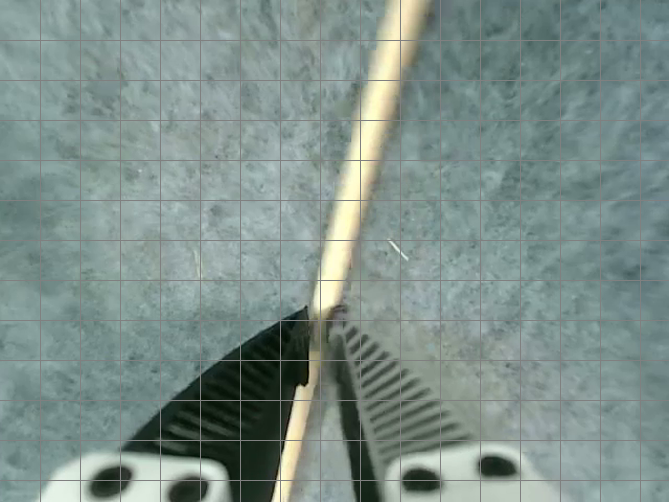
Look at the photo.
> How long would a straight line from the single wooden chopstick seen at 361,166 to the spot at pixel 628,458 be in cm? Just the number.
10.9
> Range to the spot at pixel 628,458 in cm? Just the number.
12.9
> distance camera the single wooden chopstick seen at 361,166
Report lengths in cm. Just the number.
10.9
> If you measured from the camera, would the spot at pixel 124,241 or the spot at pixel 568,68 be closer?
spot at pixel 568,68
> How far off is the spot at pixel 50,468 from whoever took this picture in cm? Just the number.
15.4
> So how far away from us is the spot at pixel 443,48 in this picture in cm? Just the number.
9.8
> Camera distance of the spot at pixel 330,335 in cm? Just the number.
11.6
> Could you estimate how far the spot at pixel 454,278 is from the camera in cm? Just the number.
11.6
